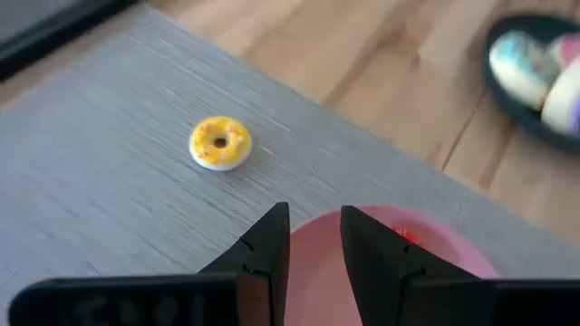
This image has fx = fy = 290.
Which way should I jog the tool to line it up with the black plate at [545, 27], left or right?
right
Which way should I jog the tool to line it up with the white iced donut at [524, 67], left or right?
right
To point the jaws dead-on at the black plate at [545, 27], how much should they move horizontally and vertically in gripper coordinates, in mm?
right: 306 and up: 95
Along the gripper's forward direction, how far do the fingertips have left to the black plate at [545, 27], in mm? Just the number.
308
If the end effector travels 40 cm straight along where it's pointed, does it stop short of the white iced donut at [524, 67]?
no
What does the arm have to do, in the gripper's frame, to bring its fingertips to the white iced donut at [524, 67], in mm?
right: 233, up: 49 and forward: 228
